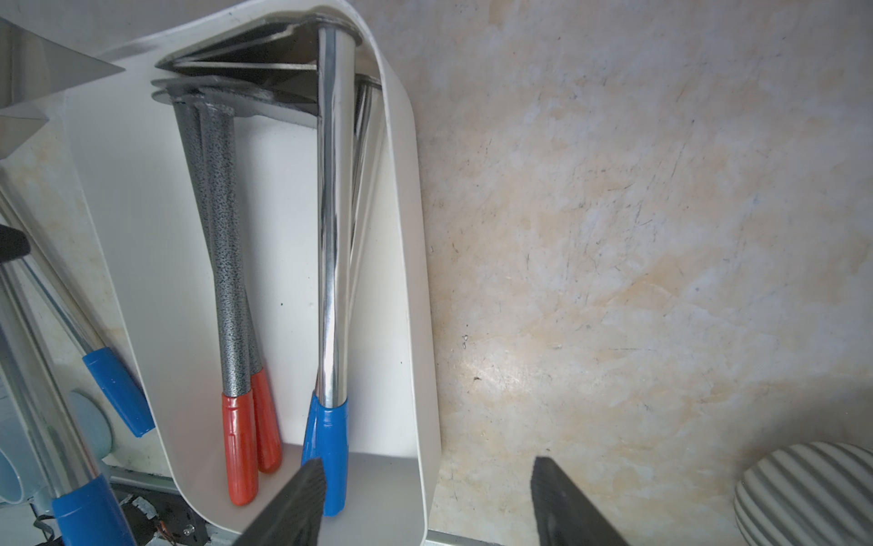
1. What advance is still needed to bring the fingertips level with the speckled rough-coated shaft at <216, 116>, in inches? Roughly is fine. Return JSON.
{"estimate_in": 8}
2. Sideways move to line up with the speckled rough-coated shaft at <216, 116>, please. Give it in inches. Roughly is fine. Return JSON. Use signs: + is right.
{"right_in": -6}
